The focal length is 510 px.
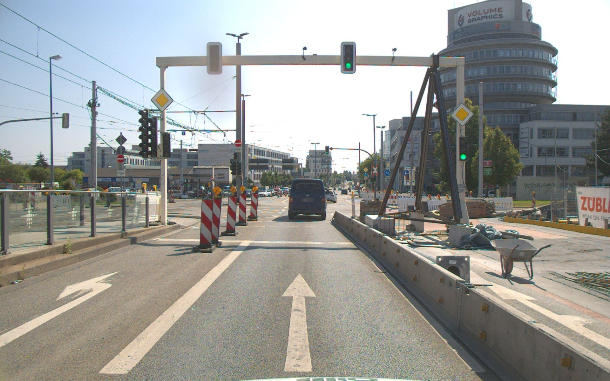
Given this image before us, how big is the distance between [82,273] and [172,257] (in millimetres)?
2366

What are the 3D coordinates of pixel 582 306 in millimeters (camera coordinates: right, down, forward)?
(3872, 1614, 7300)

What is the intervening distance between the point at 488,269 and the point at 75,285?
7.39 metres

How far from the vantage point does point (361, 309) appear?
6.64 m

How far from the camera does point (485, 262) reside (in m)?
11.6

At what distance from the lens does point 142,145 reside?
58.9 feet

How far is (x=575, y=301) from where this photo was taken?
750 centimetres

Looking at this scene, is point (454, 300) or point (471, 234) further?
point (471, 234)

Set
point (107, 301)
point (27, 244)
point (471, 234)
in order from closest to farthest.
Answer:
point (107, 301), point (27, 244), point (471, 234)

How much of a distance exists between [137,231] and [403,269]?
8496 millimetres

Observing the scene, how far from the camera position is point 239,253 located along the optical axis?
11.9m

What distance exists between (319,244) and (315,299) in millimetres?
6923

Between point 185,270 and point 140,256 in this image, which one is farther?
point 140,256

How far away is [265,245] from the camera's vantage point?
1360 cm

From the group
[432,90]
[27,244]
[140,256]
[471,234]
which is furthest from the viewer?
[432,90]

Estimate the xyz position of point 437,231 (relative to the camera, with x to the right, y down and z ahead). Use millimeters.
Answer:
(5123, 1687, 20609)

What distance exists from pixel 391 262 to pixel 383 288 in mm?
2371

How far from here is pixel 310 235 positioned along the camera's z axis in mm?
16479

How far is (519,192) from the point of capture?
6770cm

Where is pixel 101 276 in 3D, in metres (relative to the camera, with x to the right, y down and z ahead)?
(-3.53, 1.44, 8.69)

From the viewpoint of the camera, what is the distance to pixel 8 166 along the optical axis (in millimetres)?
53287

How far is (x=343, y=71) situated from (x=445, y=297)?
511 inches

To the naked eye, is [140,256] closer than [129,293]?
No
